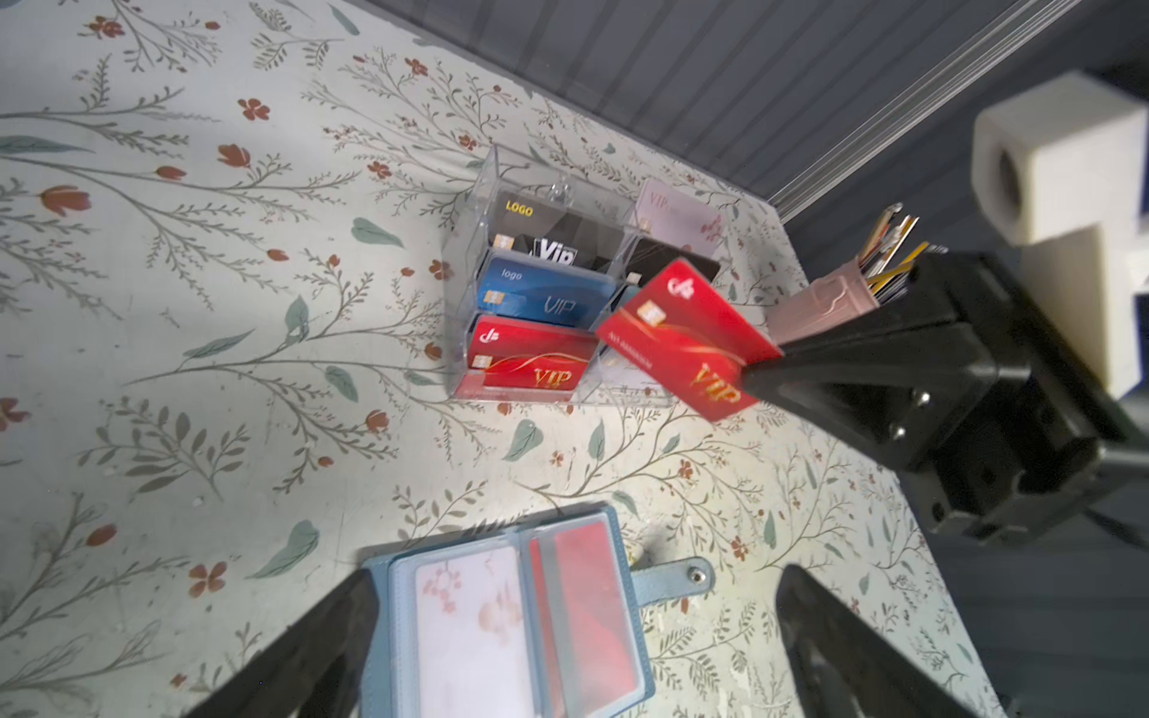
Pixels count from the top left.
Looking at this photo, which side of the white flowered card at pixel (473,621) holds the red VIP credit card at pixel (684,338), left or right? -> right
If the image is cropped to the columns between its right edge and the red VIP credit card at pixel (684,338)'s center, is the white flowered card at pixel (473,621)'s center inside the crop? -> no
